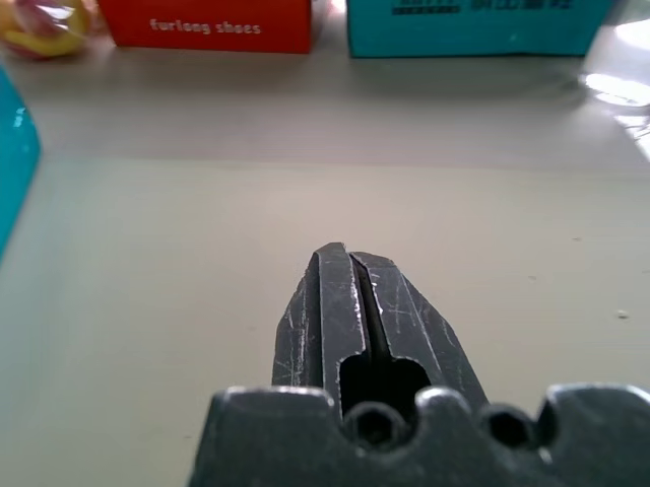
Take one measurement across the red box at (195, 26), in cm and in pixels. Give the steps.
Real size ≈ 13.8 cm
Edge pixels: (109, 26), (310, 26)
Size in the image = 310 − 109 = 201 px
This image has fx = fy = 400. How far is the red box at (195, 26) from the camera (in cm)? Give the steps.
Distance = focal length × real size ÷ size in the image = 400 × 13.8 ÷ 201 = 27.5 cm
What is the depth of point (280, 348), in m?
0.066
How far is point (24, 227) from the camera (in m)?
0.173
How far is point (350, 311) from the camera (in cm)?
6.8
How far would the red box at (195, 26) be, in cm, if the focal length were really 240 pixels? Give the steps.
Distance = focal length × real size ÷ size in the image = 240 × 13.8 ÷ 201 = 16.5 cm
